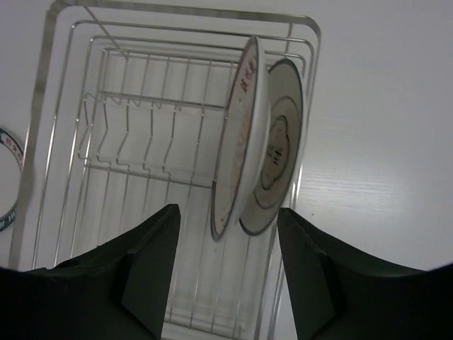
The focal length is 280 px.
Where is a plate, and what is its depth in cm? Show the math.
Pixel: (267, 196)
Edge pixels: (259, 234), (293, 63)
Apparent span = √((293 − 259)² + (234 − 63)²) = 174 px
True span ≈ 15.9 cm
Depth = focal length × true span / apparent span = 280 × 15.9 / 174 = 25.6 cm
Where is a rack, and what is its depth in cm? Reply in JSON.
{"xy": [122, 173], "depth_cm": 41.2}
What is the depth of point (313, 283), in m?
0.086
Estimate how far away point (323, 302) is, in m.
0.077
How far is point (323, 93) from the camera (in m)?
0.376
